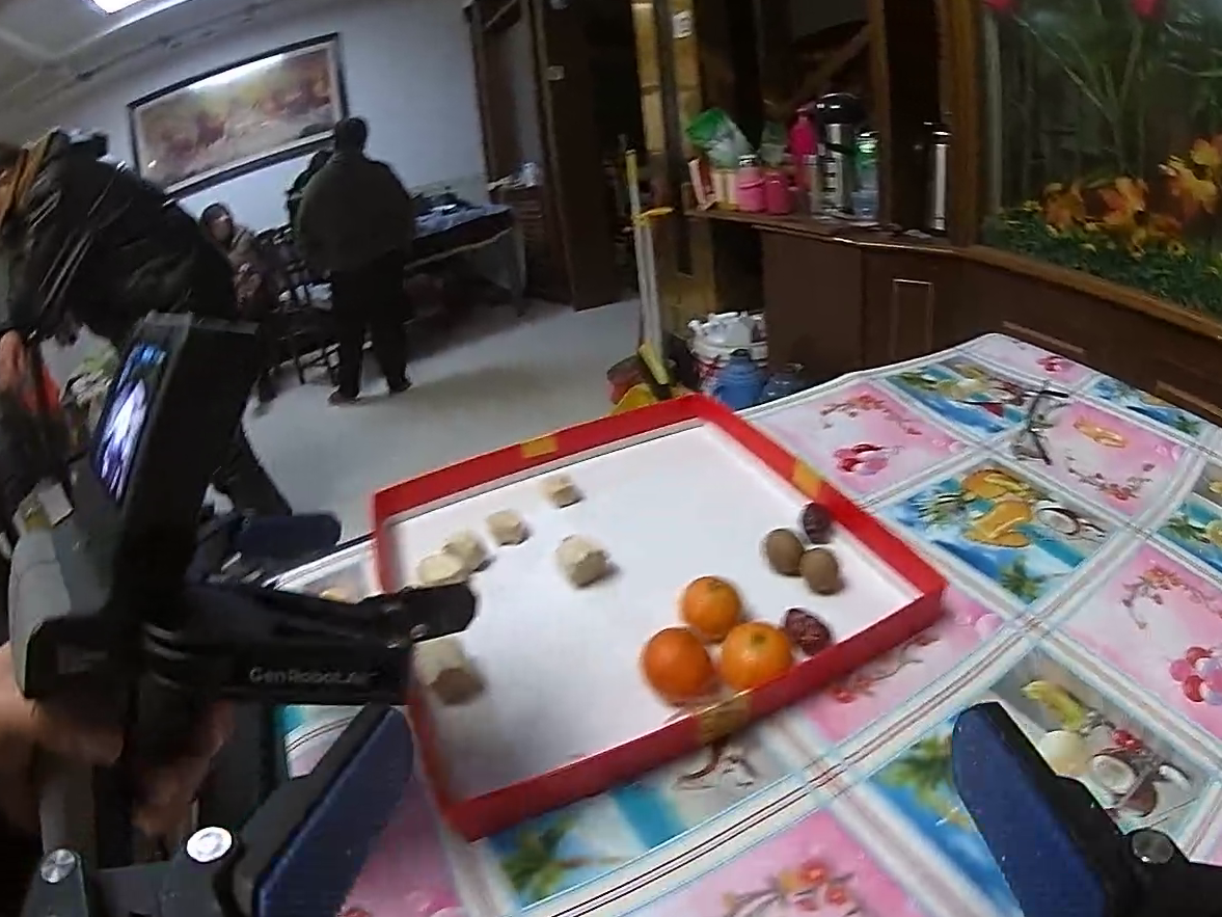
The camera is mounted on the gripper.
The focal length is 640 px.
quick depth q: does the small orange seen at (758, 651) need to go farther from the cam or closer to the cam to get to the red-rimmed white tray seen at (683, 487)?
farther

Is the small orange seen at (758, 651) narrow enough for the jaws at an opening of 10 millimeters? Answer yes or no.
no

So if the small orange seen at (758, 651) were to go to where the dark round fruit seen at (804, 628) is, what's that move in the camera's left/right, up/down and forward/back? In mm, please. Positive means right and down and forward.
(25, -5, 26)

